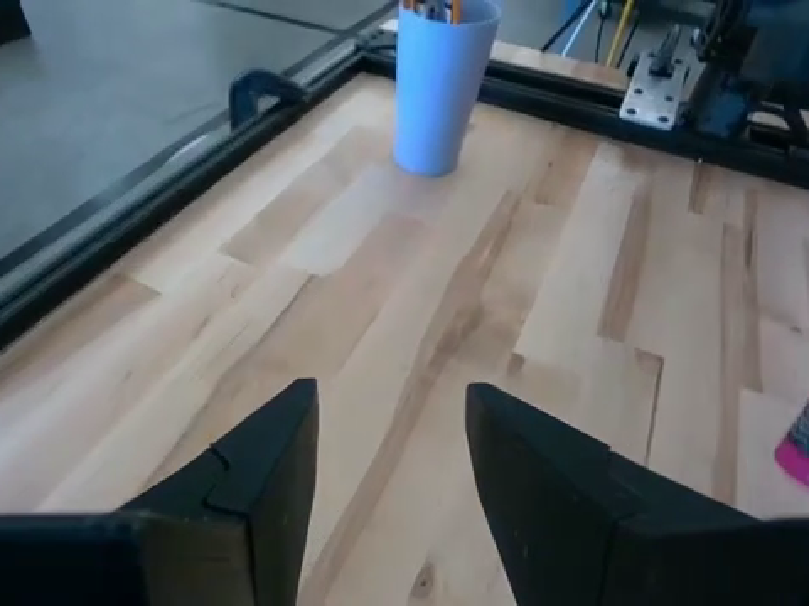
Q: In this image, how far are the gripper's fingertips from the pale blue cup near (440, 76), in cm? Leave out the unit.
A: 37
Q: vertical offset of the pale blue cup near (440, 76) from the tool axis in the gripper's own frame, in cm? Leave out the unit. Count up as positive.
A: 8
